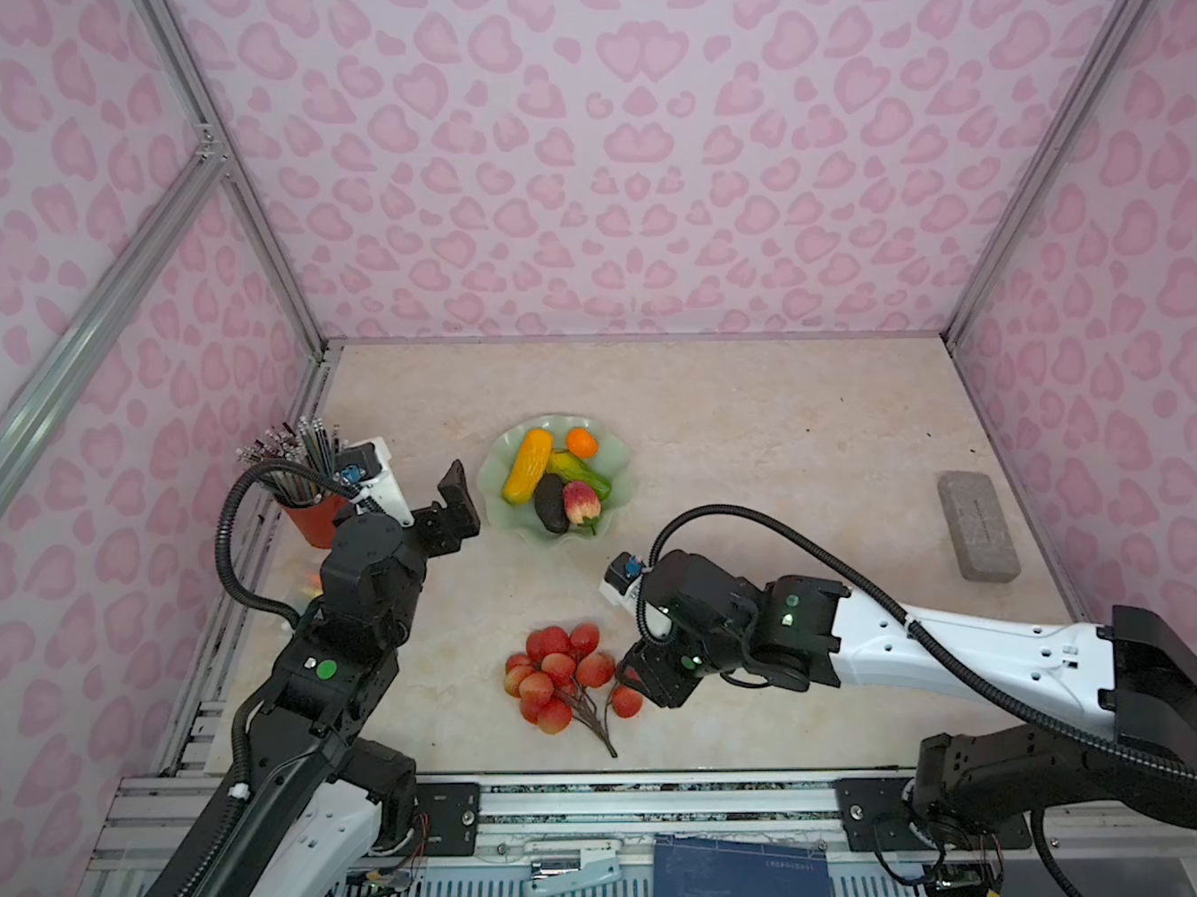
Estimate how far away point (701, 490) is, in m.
1.036
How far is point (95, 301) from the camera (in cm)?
72.8
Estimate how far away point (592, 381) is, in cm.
117.0
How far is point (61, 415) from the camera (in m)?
0.651
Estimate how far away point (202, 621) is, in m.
0.945
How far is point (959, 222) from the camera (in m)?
1.089
